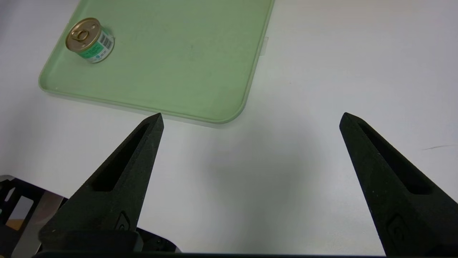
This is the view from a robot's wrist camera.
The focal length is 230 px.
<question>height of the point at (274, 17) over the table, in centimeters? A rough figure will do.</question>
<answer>About 0 centimetres</answer>
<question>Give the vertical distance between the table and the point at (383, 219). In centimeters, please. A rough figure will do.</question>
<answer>About 17 centimetres</answer>
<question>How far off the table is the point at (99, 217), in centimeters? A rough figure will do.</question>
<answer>About 21 centimetres</answer>
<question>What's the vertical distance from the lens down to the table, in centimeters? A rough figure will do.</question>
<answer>About 26 centimetres</answer>
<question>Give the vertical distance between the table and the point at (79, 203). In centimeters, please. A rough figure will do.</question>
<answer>About 21 centimetres</answer>
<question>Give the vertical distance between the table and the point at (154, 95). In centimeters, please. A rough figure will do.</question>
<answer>About 0 centimetres</answer>
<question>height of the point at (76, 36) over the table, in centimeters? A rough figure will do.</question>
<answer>About 4 centimetres</answer>
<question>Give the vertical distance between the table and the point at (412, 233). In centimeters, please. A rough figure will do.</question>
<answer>About 18 centimetres</answer>
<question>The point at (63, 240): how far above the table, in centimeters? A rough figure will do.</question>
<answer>About 21 centimetres</answer>
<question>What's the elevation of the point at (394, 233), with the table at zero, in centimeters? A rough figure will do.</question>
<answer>About 17 centimetres</answer>
